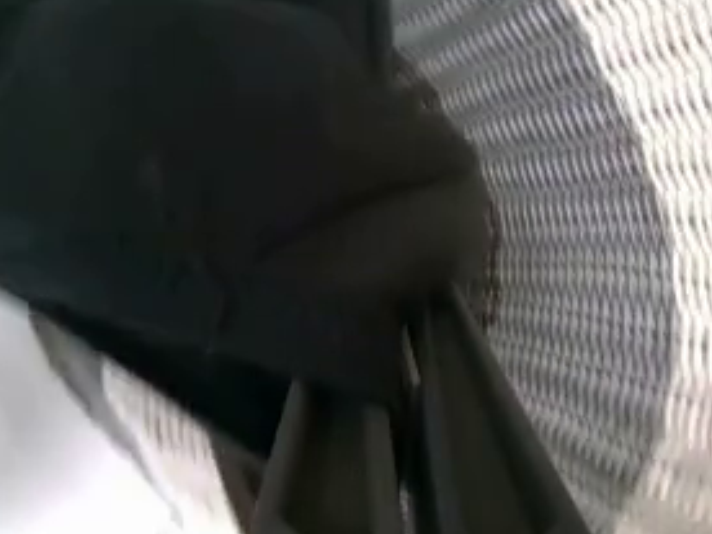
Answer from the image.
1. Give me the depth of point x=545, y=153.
Approximately 54.9 cm.
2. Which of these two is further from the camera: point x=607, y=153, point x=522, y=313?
Point x=522, y=313 is the farther one.
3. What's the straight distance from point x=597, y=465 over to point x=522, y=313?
12.7 cm
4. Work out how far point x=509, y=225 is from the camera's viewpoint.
Approximately 61.9 cm.
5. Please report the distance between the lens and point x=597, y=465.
Roughly 55.6 cm from the viewpoint.
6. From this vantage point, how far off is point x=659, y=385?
I'd estimate 53.1 cm.
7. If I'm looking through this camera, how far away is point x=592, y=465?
Roughly 56.0 cm from the viewpoint.
